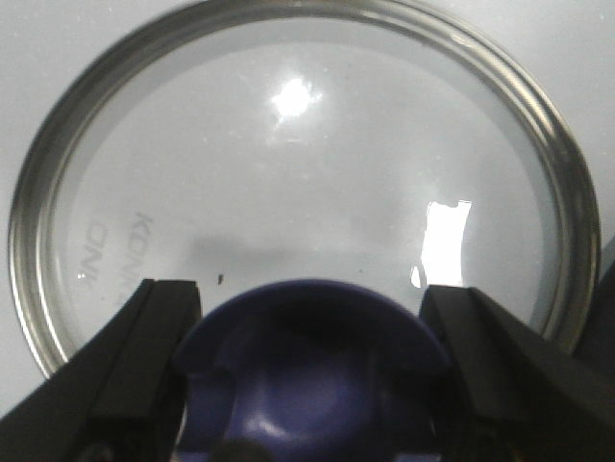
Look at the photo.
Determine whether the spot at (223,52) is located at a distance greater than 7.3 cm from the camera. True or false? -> true
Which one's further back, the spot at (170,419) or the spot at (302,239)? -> the spot at (302,239)
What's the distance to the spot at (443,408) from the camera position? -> 8.9 cm
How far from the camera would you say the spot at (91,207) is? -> 14.1 cm
